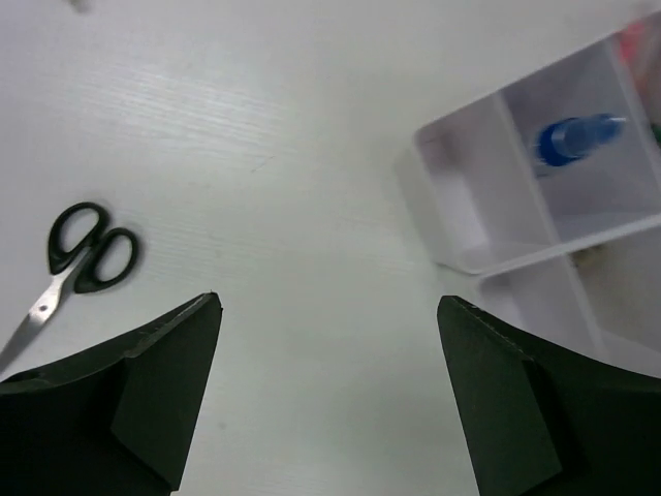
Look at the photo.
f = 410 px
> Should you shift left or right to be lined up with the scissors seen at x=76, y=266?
Left.
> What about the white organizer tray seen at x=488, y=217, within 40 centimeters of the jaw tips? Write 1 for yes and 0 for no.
1
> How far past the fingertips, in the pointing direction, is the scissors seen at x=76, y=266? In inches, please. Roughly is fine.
4 inches.
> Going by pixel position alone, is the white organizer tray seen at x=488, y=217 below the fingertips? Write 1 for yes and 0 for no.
0.
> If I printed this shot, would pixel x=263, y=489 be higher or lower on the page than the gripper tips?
Lower.
